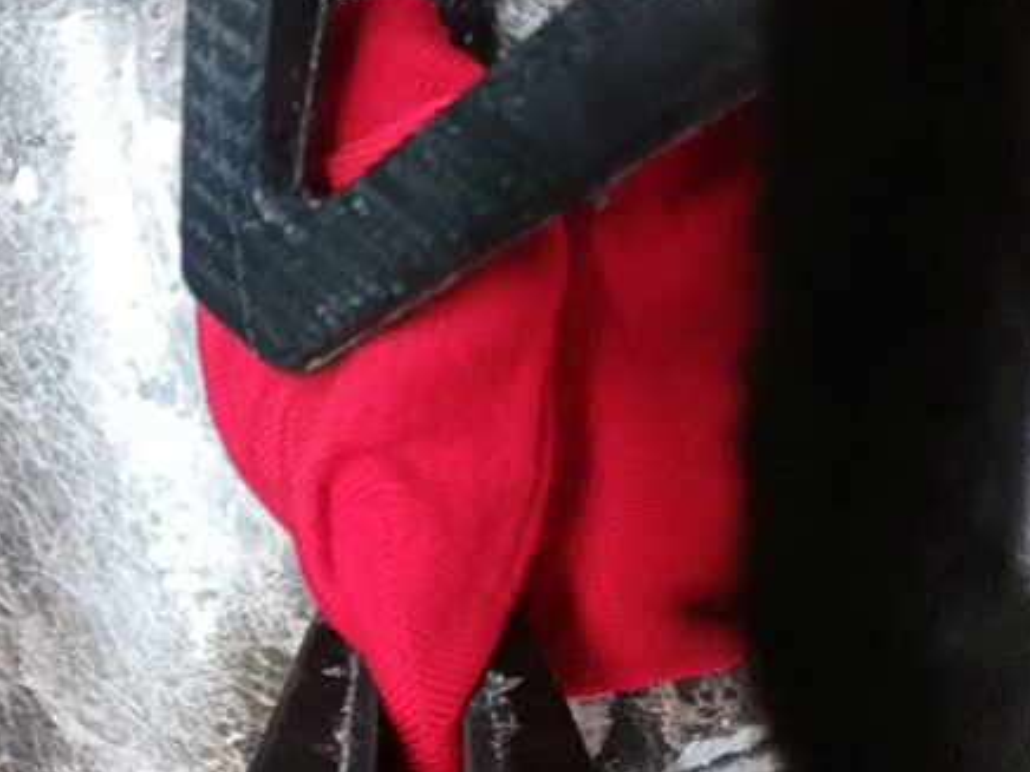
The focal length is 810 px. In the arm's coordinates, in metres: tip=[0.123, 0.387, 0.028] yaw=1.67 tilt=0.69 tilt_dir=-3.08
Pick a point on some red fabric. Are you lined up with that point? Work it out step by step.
Red fabric: pixel (525, 445)
Where the gripper would land if lowered straight down: (422, 618)
Offset right in the image ≈ 0.009 m
Offset up in the image ≈ 0.019 m
Image right, in the arm's axes = (cos(yaw), sin(yaw)) = (cos(1.67), sin(1.67)) = (-0.099, 0.995)
Image up, in the arm's axes = (-sin(yaw), cos(yaw)) = (-0.995, -0.099)
Move = offset right × image right + offset up × image up = 0.009 × (-0.099, 0.995) + 0.019 × (-0.995, -0.099) = (-0.020, 0.007) m
Target = tip + move = (0.123, 0.387) + (-0.020, 0.007) = (0.103, 0.394) m
Distance to move = √((-0.020)² + 0.007²) = 0.021 m
Lined up (within 0.02 m)? 0.021 ≥ 0.02, so no
